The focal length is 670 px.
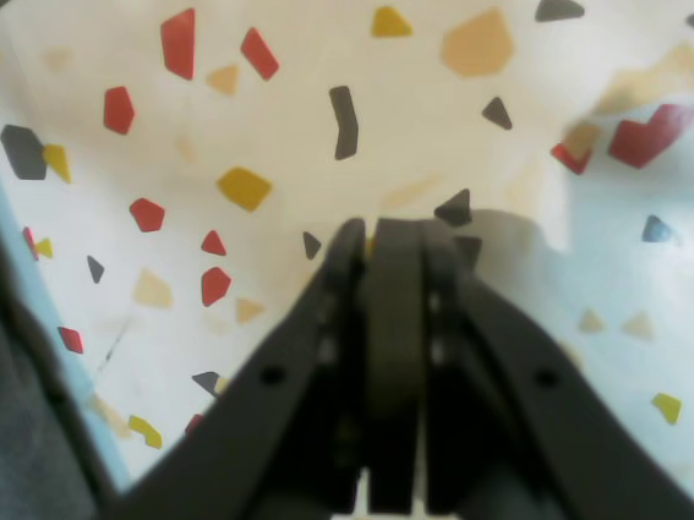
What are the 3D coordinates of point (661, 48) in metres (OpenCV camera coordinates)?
(0.056, -0.037, 0.118)

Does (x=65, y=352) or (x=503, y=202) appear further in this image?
(x=65, y=352)

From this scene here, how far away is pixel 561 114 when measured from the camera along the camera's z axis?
0.421 feet

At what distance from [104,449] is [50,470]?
0.059ft

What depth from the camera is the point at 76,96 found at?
166mm

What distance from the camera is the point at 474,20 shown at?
0.128 meters

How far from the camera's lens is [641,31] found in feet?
0.389

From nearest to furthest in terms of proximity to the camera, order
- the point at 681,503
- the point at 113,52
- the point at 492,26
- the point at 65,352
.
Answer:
1. the point at 681,503
2. the point at 492,26
3. the point at 113,52
4. the point at 65,352

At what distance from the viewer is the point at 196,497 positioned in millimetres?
66

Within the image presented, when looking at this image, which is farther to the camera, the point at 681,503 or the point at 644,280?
the point at 644,280

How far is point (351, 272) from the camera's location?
0.344ft

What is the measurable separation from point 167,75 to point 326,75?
0.037m

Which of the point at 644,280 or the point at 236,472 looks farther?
the point at 644,280

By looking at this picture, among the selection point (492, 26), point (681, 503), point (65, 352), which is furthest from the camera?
point (65, 352)

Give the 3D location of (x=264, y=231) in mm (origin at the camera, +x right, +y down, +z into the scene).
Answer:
(-19, -6, 162)

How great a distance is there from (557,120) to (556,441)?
7.6 centimetres

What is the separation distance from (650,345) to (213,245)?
0.341 feet

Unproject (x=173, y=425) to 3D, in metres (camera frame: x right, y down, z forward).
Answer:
(-0.050, 0.048, 0.196)

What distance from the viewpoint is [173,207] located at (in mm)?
169

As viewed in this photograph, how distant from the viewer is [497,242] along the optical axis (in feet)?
0.466

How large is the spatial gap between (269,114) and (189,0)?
2.7 centimetres

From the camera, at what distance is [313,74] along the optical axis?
14.4cm

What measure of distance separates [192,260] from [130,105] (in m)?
0.038
